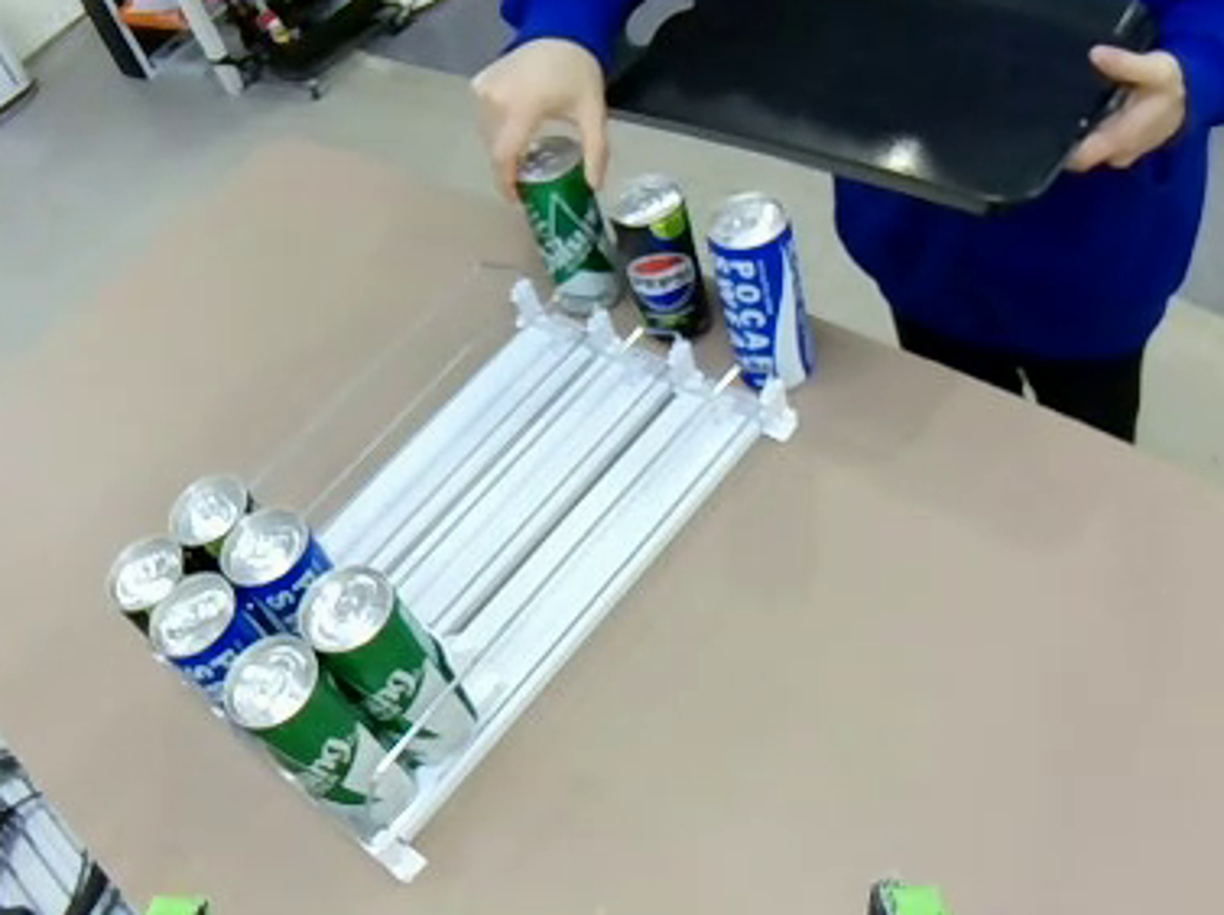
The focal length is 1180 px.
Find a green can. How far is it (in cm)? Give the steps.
Location: (362, 631)
Edge pixels: (350, 693), (427, 633)
Span in the image = √((427 − 350)² + (693 − 633)²) = 98 px
True span ≈ 5.1 cm
Distance from the camera = focal length × true span / span in the image = 1180 × 5.1 / 98 = 61.4 cm
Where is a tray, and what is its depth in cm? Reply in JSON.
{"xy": [917, 76], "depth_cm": 75.4}
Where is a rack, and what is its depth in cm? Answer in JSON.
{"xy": [537, 475], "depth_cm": 78.3}
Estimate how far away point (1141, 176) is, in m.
0.840
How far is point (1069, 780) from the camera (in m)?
0.568
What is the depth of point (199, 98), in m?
3.172
